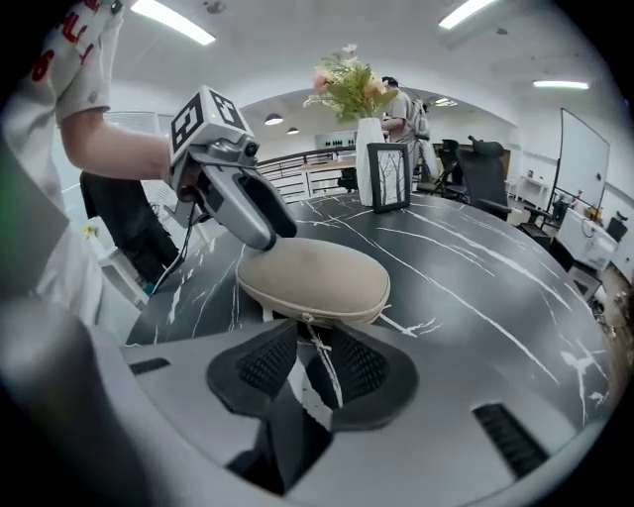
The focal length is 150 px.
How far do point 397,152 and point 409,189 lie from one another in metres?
0.098

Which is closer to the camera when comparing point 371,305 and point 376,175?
point 371,305

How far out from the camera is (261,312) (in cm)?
15.2

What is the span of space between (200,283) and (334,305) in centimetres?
22.6

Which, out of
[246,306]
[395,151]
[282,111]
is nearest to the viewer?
[246,306]

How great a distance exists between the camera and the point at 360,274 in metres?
0.123

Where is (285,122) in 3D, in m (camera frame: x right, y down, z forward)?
(-0.897, -3.583, 3.432)

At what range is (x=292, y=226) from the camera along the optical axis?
18.2 centimetres

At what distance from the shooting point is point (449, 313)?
11.1 centimetres

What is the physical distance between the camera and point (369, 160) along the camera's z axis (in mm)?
283

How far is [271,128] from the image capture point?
3.464 m

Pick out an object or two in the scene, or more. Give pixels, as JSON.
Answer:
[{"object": "thin pull cord", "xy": [317, 345]}]

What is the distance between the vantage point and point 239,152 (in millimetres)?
144

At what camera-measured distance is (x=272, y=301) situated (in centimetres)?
12.8

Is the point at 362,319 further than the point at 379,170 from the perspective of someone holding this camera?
No

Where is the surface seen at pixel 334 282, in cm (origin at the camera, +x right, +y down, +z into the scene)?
(1.4, 2.8, 11.9)

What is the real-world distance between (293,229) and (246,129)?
14.7 cm

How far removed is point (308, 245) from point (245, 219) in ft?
0.197
